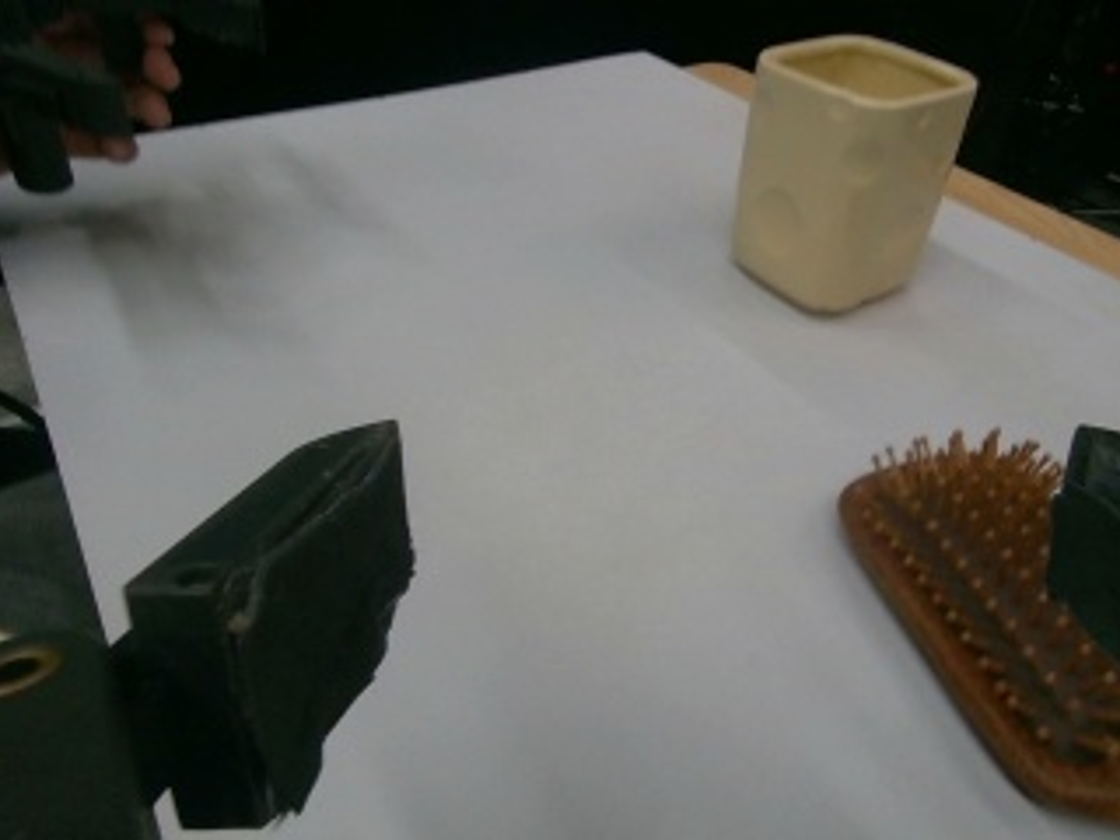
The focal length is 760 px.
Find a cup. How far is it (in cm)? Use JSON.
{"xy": [859, 113], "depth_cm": 31.4}
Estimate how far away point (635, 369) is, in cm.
34.6
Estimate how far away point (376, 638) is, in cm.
8.3
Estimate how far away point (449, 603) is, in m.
0.25
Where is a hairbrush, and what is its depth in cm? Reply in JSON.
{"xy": [946, 519], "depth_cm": 25.4}
